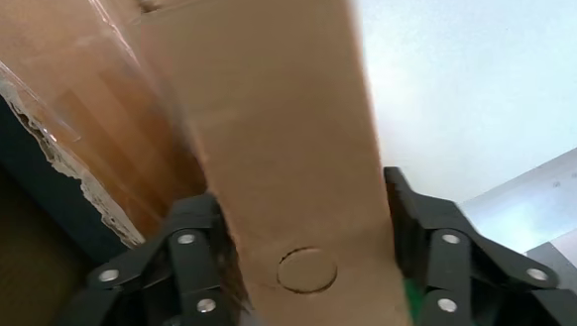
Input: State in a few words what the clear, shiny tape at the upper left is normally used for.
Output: Sealing boxes
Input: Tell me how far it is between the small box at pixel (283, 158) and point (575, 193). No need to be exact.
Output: 98 cm.
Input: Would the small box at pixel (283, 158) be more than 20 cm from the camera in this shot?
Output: No.
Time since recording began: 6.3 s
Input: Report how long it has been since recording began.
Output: It has been 6.3 seconds since recording began.
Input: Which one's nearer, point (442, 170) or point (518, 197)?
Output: Point (442, 170).
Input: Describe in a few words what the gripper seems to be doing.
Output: Handling a cardboard box
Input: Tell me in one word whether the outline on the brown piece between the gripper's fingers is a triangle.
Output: Circle
